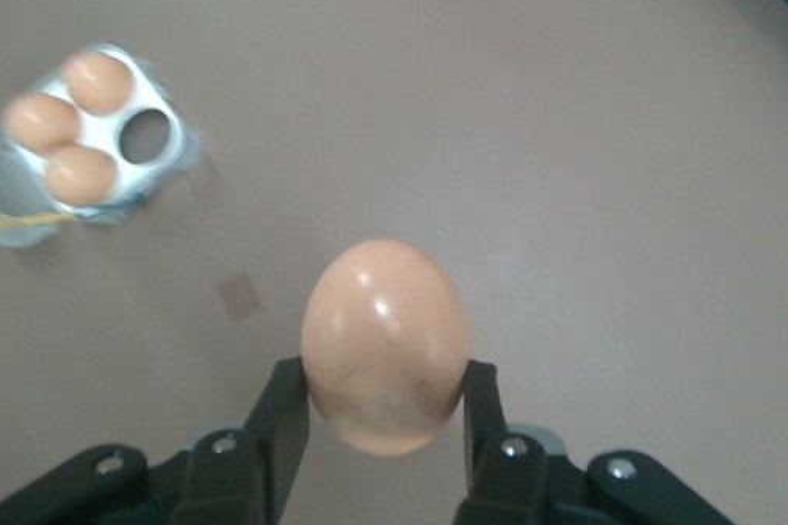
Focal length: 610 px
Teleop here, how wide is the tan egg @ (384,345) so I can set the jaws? Around 0.04 meters, I'd say.
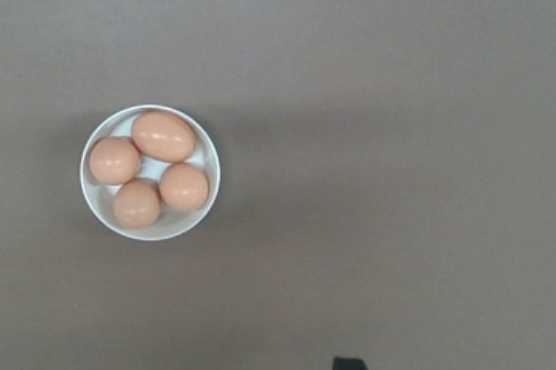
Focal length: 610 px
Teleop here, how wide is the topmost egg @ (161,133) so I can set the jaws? Around 0.05 meters, I'd say.
